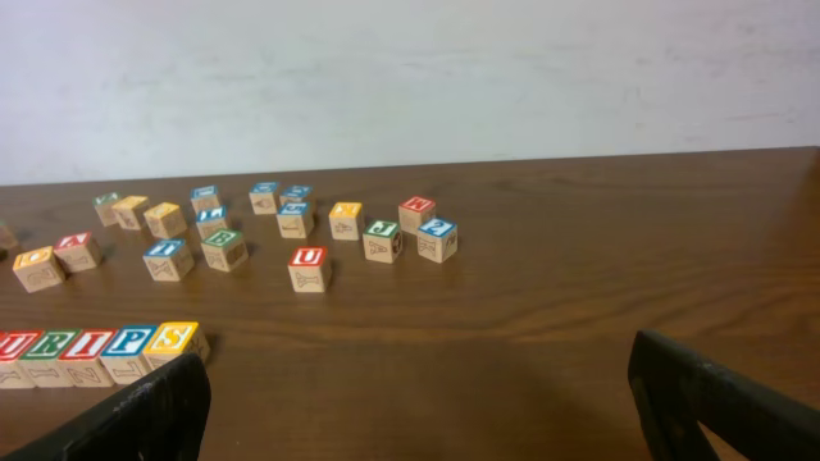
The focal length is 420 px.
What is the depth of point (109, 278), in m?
0.422
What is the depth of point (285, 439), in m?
0.261
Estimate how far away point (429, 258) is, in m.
0.414
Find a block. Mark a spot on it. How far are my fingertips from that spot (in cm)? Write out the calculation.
Where the fingertips would meet: pixel (405, 381), depth: about 9.5 cm
Block: pixel (39, 270), depth: about 40.5 cm
Ahead = object depth - fingertip depth = 40.5 - 9.5 = 31.0 cm
Right of the fingertips: about -36.1 cm
Down from the fingertips: about 0.7 cm
Distance = sqrt(ahead^2 + right^2 + down^2) = sqrt(31.0^2 + (-36.1)^2 + 0.7^2) = 47.6 cm
